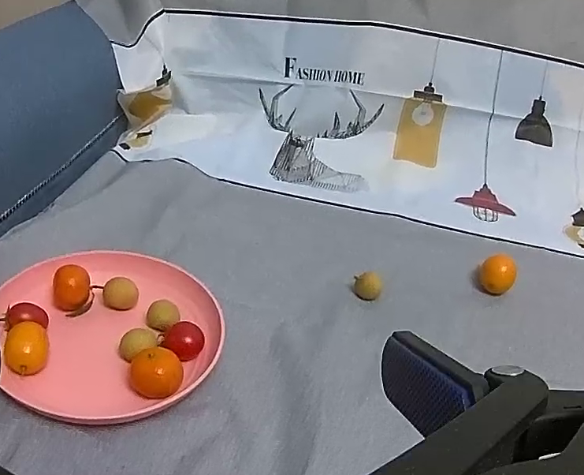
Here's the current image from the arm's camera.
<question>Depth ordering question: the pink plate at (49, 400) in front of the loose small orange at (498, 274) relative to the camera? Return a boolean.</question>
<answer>true</answer>
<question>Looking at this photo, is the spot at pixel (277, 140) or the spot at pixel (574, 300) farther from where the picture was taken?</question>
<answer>spot at pixel (277, 140)</answer>
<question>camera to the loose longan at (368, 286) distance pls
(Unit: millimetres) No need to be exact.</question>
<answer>546</answer>
